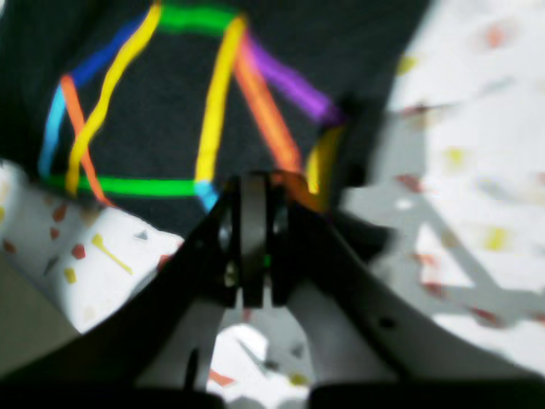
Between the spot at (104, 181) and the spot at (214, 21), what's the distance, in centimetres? About 10.0cm
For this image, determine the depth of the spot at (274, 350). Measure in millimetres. About 152mm
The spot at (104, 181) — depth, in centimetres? About 16.5cm
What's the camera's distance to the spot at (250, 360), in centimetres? About 15.4cm
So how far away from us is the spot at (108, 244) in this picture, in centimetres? About 17.1cm
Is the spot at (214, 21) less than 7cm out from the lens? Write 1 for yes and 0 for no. 0
